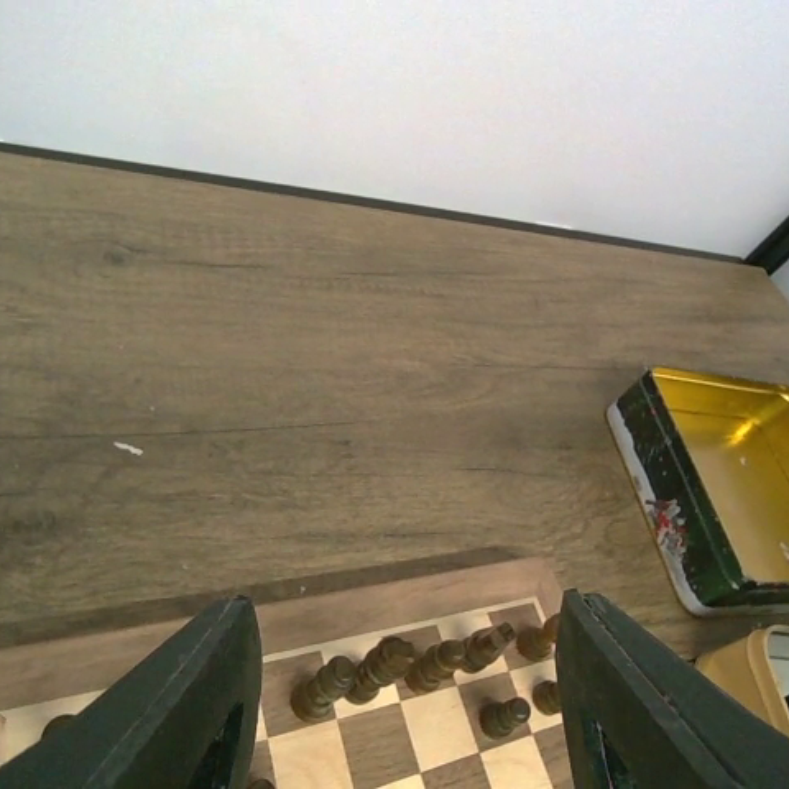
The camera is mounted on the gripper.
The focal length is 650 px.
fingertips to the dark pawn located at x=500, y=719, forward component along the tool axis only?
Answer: The dark pawn located at x=500, y=719 is 129 mm ahead.
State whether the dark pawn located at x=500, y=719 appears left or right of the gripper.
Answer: Pretty sure it's right.
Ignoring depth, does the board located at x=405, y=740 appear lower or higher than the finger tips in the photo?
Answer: The board located at x=405, y=740 is lower in the photo.
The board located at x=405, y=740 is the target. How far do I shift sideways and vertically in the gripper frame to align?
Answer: Aligning the claw with the board located at x=405, y=740 in gripper coordinates takes 1 mm to the left and 183 mm down.
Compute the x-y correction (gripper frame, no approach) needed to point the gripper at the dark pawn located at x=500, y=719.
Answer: You'd move 42 mm to the right and 179 mm down.
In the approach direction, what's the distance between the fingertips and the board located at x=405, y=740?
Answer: Approx. 121 mm.
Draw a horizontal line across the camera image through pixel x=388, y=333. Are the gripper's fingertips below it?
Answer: Yes.
